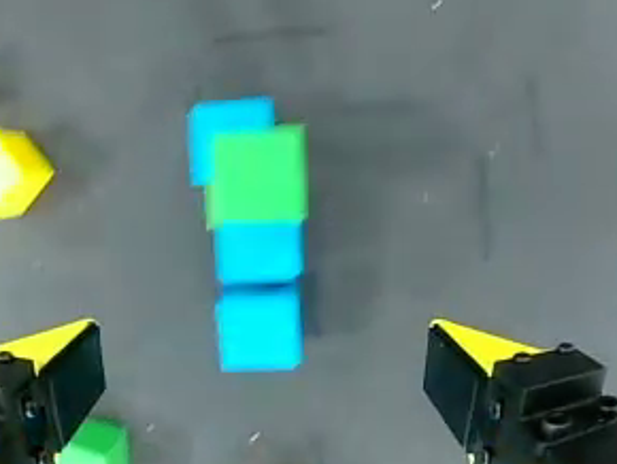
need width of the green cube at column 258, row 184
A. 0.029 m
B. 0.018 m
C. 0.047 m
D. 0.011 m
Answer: A.
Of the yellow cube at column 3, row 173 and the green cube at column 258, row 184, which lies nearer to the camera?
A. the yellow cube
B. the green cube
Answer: B.
